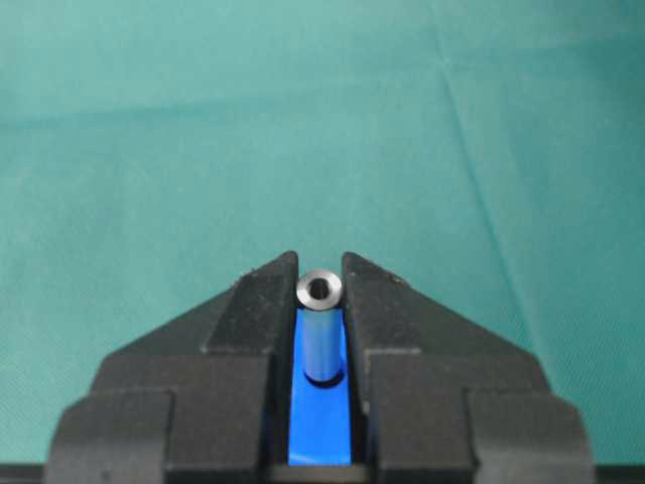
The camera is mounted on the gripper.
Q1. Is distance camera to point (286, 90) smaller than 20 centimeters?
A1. no

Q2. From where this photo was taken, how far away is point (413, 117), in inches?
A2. ~12.5 inches

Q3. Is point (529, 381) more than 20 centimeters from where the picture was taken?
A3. no

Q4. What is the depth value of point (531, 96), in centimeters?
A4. ~32.2 centimeters

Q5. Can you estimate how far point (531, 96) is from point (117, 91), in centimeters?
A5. ~20.6 centimeters

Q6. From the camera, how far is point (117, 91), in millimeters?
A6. ~329 millimeters

